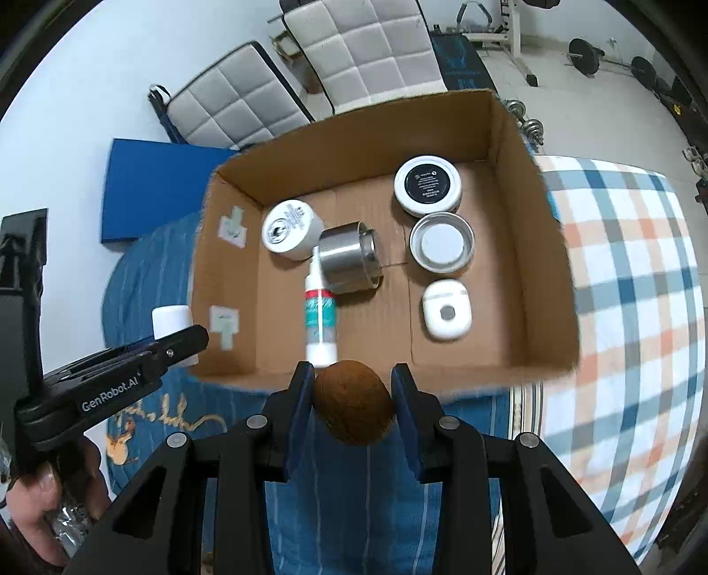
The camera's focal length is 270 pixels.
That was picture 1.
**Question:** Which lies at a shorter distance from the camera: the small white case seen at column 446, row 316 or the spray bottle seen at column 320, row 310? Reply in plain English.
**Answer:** Pretty sure it's the small white case.

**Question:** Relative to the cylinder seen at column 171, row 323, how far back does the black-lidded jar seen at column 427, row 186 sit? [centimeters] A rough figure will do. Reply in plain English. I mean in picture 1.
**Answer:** About 10 centimetres.

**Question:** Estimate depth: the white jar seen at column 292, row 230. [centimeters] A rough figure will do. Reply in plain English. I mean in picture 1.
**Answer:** Somewhere near 29 centimetres.

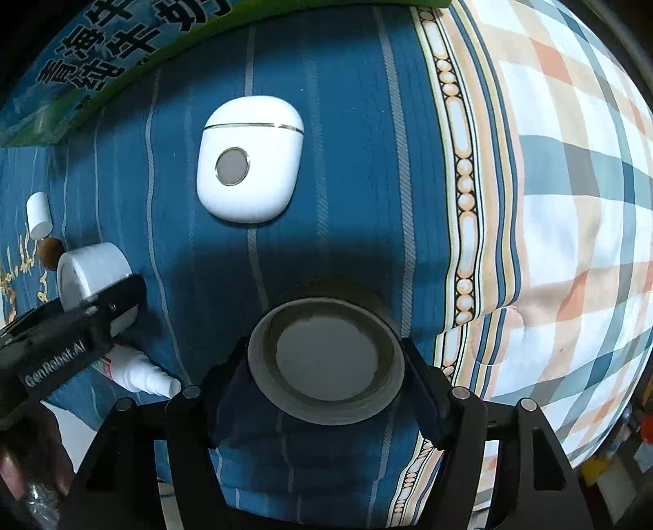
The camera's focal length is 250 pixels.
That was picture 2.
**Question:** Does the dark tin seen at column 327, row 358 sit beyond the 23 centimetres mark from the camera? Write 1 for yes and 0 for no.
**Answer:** 0

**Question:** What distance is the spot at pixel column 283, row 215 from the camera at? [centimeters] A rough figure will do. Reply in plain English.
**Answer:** The depth is 11 centimetres.

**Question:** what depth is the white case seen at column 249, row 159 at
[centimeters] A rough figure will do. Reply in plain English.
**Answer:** That's 8 centimetres.

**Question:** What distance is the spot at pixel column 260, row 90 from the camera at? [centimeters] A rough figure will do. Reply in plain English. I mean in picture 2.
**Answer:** Depth: 9 centimetres.

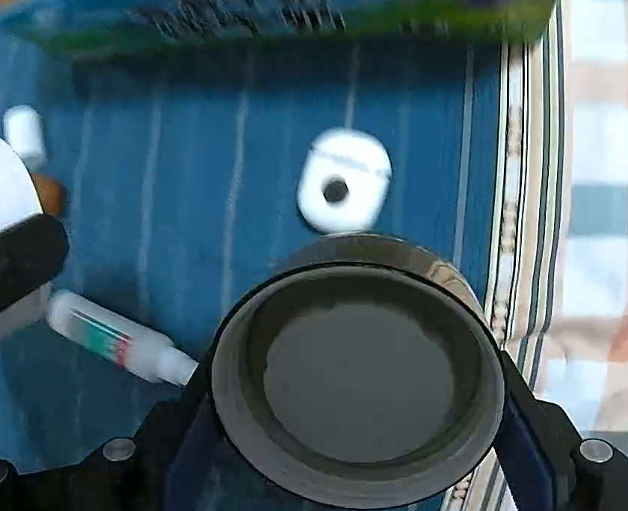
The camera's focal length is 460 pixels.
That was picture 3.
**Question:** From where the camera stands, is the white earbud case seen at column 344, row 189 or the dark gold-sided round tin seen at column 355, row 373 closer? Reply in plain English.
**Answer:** Going with the dark gold-sided round tin.

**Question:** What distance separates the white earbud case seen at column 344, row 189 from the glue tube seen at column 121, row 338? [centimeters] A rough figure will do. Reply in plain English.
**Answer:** Roughly 18 centimetres in a straight line.

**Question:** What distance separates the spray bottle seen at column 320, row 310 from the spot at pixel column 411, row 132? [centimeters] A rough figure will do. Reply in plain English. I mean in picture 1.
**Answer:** ~21 centimetres

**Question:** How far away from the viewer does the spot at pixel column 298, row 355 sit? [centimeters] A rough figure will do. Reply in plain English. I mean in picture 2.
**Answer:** I'd say 10 centimetres.

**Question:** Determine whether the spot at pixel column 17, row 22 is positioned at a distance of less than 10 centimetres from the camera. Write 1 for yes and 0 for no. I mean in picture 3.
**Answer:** 0

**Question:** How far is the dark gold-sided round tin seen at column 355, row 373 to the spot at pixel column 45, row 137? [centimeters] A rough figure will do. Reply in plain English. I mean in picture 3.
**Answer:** About 37 centimetres apart.

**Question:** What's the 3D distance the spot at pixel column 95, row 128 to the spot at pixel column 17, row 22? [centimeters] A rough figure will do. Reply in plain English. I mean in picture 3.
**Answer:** It's about 12 centimetres.

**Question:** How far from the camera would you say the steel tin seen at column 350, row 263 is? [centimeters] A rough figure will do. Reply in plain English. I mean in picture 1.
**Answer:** It's about 24 centimetres away.

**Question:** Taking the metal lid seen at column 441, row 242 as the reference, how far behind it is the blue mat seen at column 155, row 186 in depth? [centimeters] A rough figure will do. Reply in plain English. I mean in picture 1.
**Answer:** It's 29 centimetres farther away.

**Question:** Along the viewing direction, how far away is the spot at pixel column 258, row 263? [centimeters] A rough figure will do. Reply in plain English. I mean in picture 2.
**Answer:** Close to 11 centimetres.

